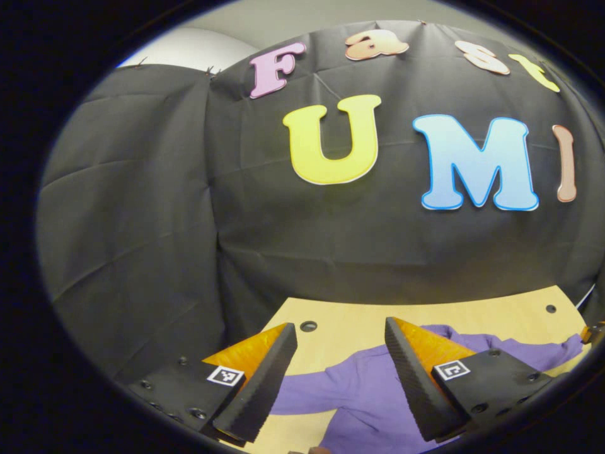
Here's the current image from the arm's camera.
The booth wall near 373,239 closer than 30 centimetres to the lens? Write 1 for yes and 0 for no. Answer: 0
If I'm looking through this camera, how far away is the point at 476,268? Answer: The point at 476,268 sits about 0.453 metres away.
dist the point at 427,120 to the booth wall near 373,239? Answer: 0.489 metres
